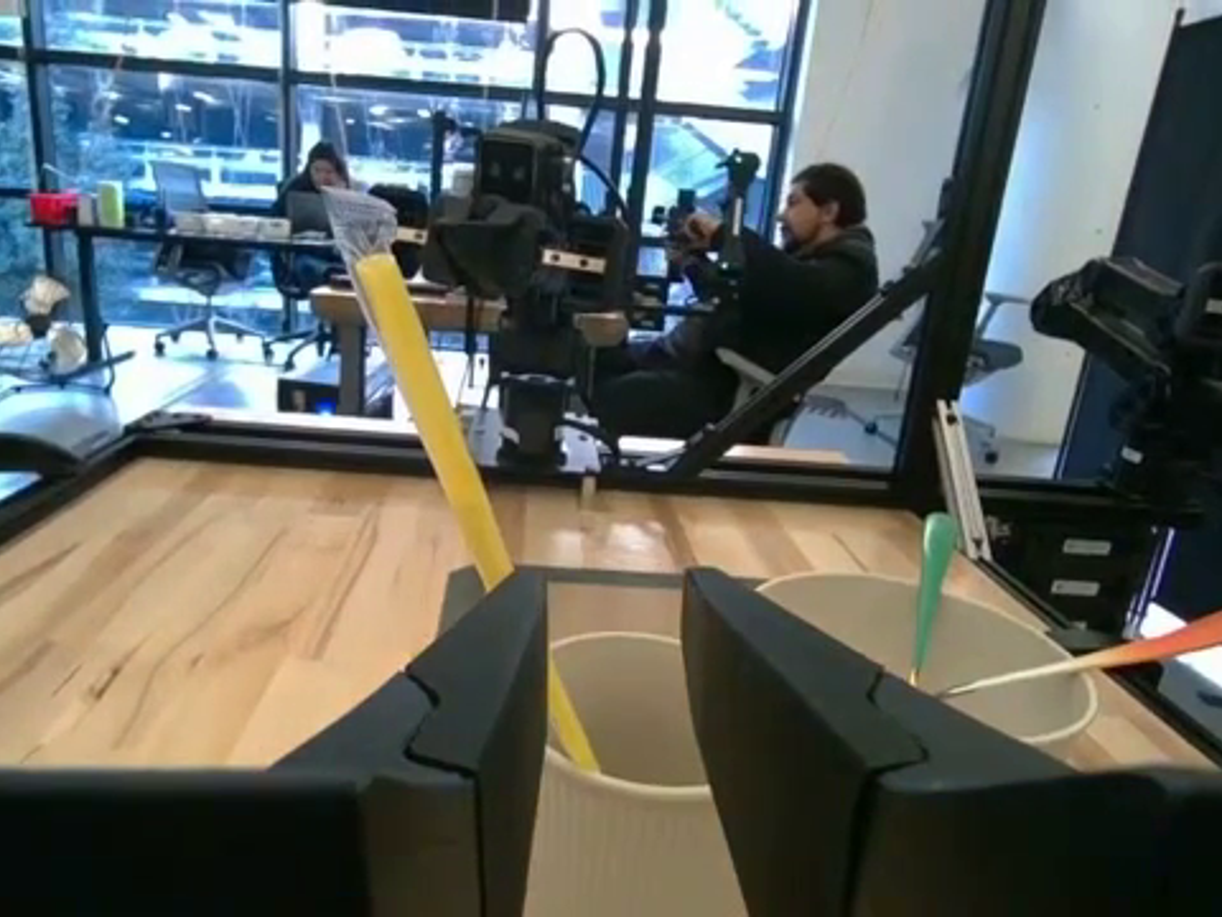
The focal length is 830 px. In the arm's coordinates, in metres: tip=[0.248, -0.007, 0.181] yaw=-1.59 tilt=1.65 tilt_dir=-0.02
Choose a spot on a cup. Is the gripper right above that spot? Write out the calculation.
Cup: pixel (632, 857)
Spot straight below the gripper: below the image
Offset right in the image ≈ 0.017 m
Offset up in the image ≈ 0.089 m
Image right, in the arm's axes = (cos(yaw), sin(yaw)) = (cos(-1.59), sin(-1.59)) = (-0.019, -1.000)
Image up, in the arm's axes = (-sin(yaw), cos(yaw)) = (1.000, -0.019)
Move = offset right × image right + offset up × image up = 0.017 × (-0.019, -1.000) + 0.089 × (1.000, -0.019) = (0.089, -0.019) m
New position = tip + move = (0.248, -0.007) + (0.089, -0.019) = (0.337, -0.026) m
Distance to move = √(0.089² + (-0.019)²) = 0.091 m
Lined up (within 0.02 m)? 0.091 ≥ 0.02, so no
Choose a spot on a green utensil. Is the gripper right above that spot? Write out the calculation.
Green utensil: pixel (938, 523)
Spot straight below the gripper: below the image
Offset right in the image ≈ 0.207 m
Offset up in the image ≈ 0.328 m
Image right, in the arm's axes = (cos(yaw), sin(yaw)) = (cos(-1.59), sin(-1.59)) = (-0.019, -1.000)
Image up, in the arm's axes = (-sin(yaw), cos(yaw)) = (1.000, -0.019)
Move = offset right × image right + offset up × image up = 0.207 × (-0.019, -1.000) + 0.328 × (1.000, -0.019) = (0.324, -0.213) m
New position = tip + move = (0.248, -0.007) + (0.324, -0.213) = (0.572, -0.220) m
Distance to move = √(0.324² + (-0.213)²) = 0.388 m
Lined up (within 0.02 m)? 0.388 ≥ 0.02, so no
